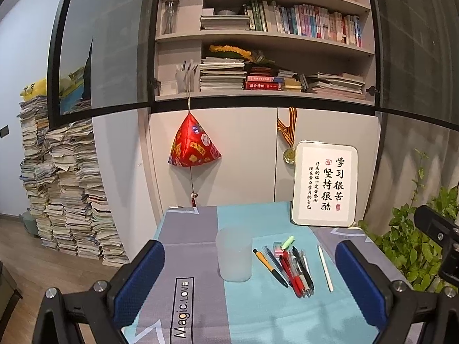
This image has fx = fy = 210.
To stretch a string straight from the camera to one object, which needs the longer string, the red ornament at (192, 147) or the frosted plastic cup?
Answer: the red ornament
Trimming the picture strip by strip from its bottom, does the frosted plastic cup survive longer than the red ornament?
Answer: no
